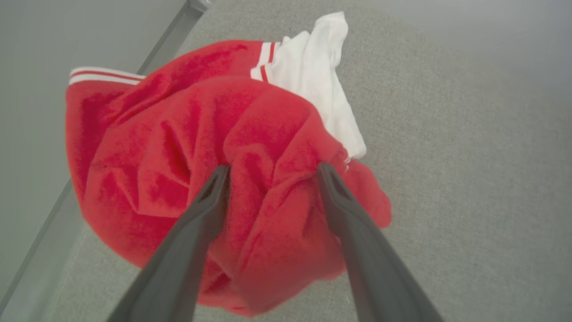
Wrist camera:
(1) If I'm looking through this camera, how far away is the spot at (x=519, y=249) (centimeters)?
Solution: 18.1 cm
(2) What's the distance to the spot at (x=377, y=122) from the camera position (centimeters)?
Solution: 20.1 cm
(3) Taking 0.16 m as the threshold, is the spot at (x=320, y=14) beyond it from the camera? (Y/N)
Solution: Y
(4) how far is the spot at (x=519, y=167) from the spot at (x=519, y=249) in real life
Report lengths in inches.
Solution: 3.1 in
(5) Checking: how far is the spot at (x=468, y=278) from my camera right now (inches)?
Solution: 6.8 in
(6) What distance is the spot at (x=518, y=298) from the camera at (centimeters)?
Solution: 17.1 cm
